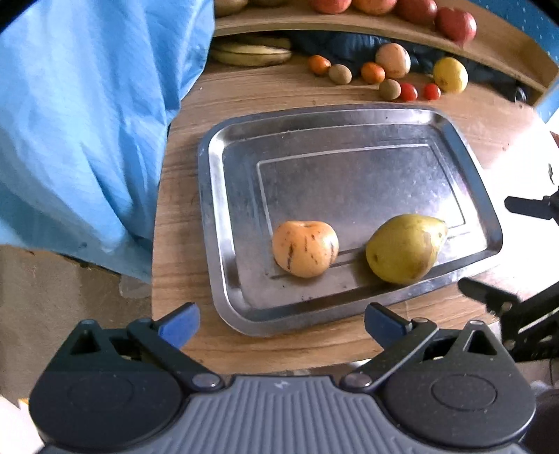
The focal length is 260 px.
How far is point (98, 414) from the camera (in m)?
0.038
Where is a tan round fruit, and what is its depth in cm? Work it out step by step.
Location: (303, 248)
Endpoints: (272, 248), (338, 250)
Span in pixels = √((338 − 272)² + (250 − 248)²) = 66 px
Real span ≈ 4.8 cm
Distance from the camera = focal length × real span / span in pixels = 260 × 4.8 / 66 = 18.9 cm
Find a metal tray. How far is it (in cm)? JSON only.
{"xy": [350, 167], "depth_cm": 24.5}
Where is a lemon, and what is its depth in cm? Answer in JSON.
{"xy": [449, 73], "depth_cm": 24.8}
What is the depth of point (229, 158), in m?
0.247
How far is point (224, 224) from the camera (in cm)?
22.6
